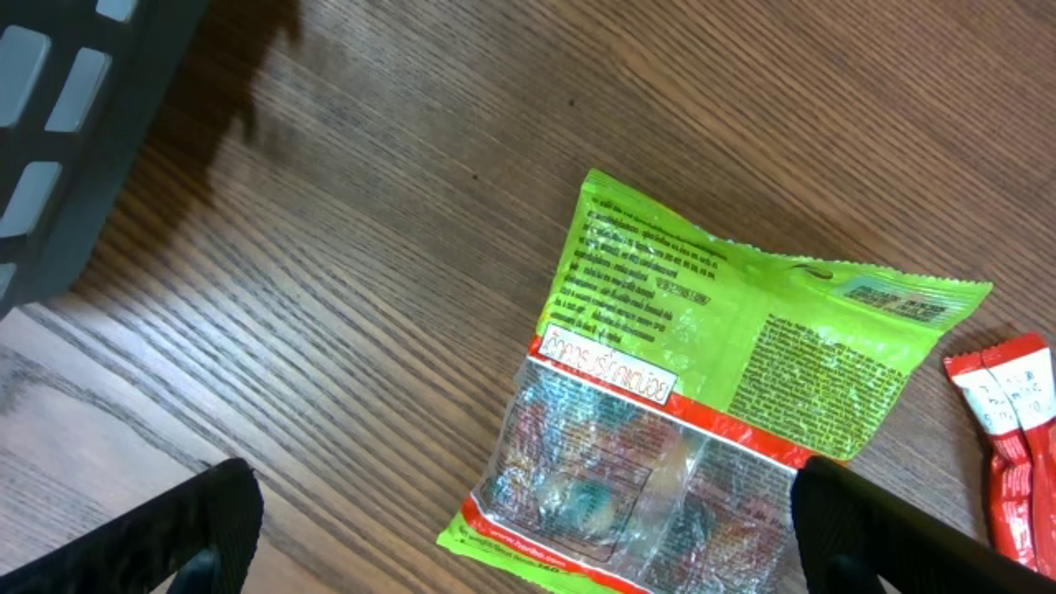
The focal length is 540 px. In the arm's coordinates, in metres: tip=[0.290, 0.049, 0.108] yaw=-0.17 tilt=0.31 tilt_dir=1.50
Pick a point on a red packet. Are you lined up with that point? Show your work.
Red packet: pixel (1017, 362)
Going straight down, the gripper lands at: (536, 348)
Gap right in the image ≈ 0.183 m
Gap up in the image ≈ -0.004 m
Image right, in the arm's axes = (cos(yaw), sin(yaw)) = (cos(-0.17), sin(-0.17)) = (0.986, -0.169)
Image up, in the arm's axes = (-sin(yaw), cos(yaw)) = (0.169, 0.986)
Move = gap right × image right + gap up × image up = 0.183 × (0.986, -0.169) + (-0.004) × (0.169, 0.986) = (0.180, -0.035) m
Goal = tip + move = (0.290, 0.049) + (0.180, -0.035) = (0.470, 0.014) m
Distance to move = √(0.180² + (-0.035)²) = 0.183 m
Lined up (within 0.02 m)? 0.183 ≥ 0.02, so no
